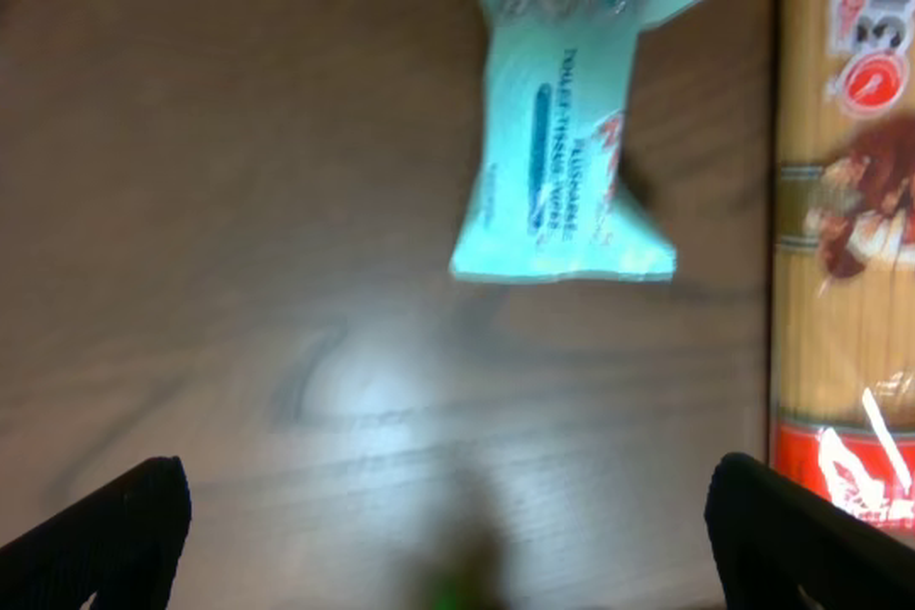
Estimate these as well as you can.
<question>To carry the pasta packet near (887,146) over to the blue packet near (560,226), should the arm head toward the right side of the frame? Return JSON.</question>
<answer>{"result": "no"}</answer>
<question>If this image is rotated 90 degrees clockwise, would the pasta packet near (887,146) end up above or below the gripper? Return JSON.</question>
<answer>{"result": "below"}</answer>
